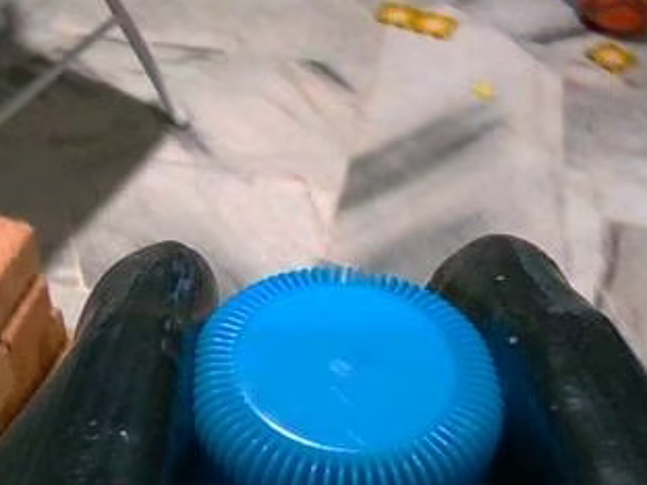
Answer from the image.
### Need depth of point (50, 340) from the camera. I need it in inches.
roughly 36.2 in

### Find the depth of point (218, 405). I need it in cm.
roughly 7.1 cm

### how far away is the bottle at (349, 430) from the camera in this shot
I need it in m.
roughly 0.069 m

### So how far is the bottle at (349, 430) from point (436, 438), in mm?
roughly 7 mm

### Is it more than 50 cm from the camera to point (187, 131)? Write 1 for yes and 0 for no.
1

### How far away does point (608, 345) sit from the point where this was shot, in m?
roughly 0.072 m

